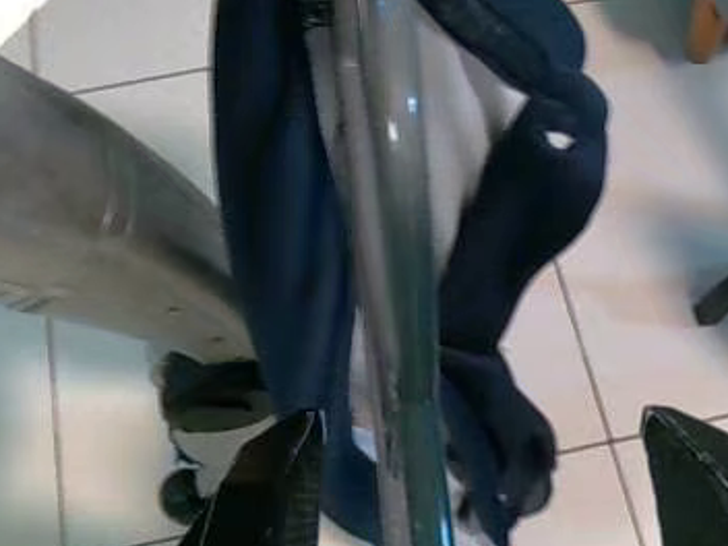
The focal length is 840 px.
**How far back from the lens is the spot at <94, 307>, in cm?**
41.5 cm.

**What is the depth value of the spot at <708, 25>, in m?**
0.897 m.

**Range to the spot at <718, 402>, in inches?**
32.0 in.

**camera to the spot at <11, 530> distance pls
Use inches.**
32.1 in.

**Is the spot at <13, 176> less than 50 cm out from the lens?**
Yes.

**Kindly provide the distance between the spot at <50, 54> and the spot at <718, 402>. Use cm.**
88.4 cm.

